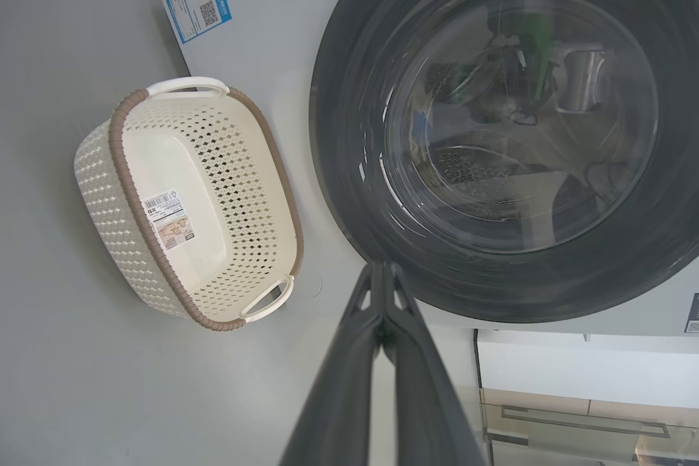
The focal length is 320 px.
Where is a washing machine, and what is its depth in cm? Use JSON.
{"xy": [550, 101], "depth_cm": 35.1}
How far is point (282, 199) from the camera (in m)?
0.50
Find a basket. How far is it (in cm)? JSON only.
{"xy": [178, 169], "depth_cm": 48.2}
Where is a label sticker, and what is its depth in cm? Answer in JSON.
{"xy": [167, 215], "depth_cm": 46.9}
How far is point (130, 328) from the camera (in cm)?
41.9
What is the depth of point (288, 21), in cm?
37.9
